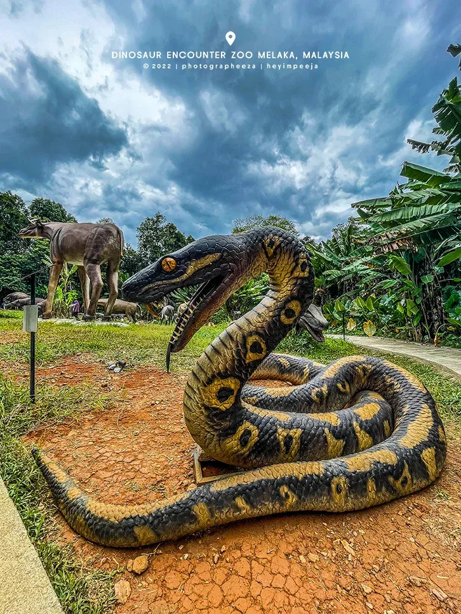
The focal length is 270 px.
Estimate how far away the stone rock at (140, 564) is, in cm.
122.1
